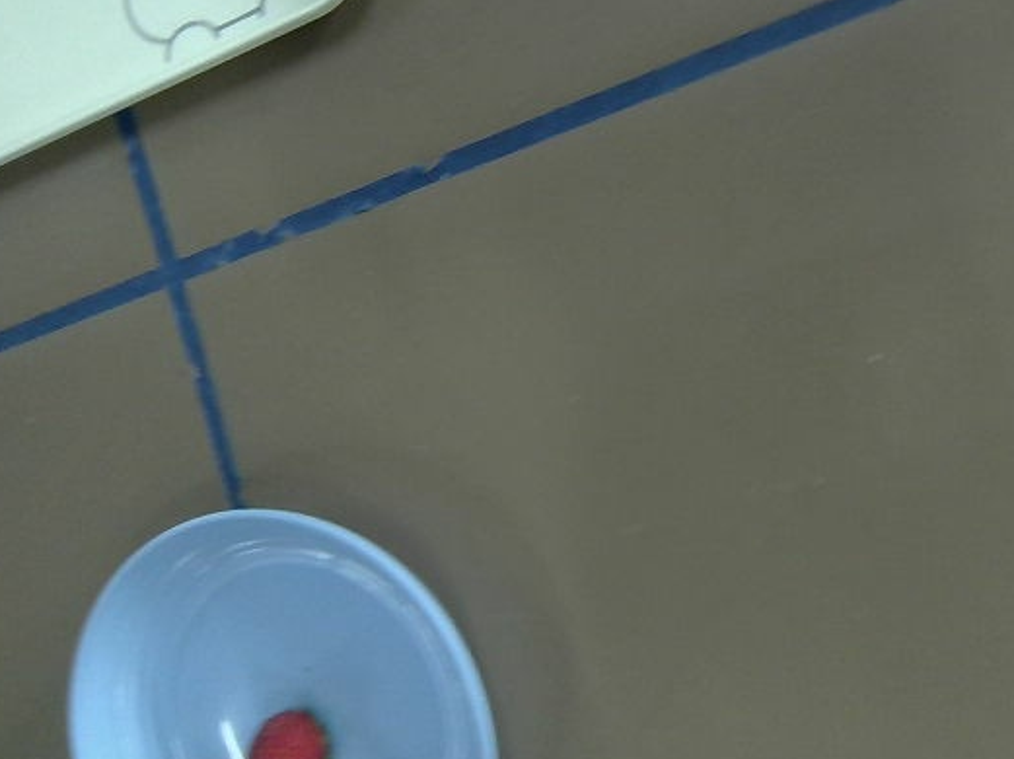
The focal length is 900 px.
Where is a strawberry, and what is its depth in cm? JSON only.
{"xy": [290, 744], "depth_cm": 37.3}
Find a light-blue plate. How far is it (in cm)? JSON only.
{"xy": [248, 615], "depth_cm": 39.6}
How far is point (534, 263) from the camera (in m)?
0.361
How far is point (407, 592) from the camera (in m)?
0.375
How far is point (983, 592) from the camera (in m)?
0.325
